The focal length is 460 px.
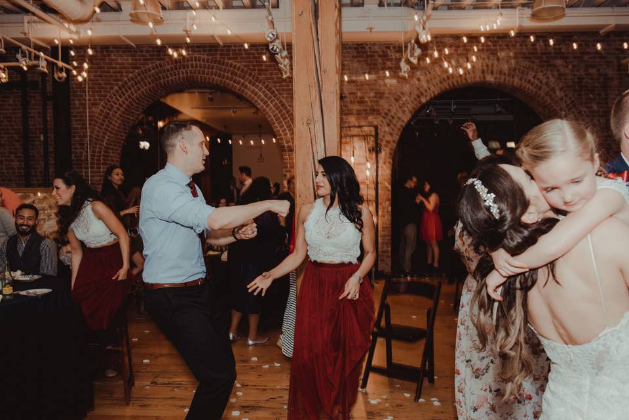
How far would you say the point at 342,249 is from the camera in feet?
9.80

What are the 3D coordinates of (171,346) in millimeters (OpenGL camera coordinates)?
(-1453, -1380, -4648)

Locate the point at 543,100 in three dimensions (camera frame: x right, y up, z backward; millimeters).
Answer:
(3858, 1849, -7715)

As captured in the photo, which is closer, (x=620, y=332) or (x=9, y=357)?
(x=620, y=332)

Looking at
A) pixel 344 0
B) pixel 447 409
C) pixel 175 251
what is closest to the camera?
pixel 175 251

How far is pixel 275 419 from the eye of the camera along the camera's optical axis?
3.15 meters

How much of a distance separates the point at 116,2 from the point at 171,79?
137 cm

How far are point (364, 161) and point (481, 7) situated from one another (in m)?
2.99

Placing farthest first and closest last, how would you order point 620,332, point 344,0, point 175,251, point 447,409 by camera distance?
point 344,0, point 447,409, point 175,251, point 620,332

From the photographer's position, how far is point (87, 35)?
24.0 ft

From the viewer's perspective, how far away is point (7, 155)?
26.3 ft

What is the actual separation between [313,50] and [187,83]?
18.6ft

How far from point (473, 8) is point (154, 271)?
6782 mm

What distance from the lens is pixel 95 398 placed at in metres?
3.48

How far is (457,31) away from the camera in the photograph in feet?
24.2

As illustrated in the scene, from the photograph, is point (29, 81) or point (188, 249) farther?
point (29, 81)

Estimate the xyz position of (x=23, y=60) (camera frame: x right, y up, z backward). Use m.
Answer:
(-3.52, 1.80, -5.54)

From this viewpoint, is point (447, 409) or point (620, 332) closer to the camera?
point (620, 332)

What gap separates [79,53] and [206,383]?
298 inches

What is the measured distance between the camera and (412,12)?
712 cm

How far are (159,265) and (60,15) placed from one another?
6.22 metres

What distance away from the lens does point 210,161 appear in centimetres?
1480

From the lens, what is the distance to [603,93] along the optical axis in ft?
25.3
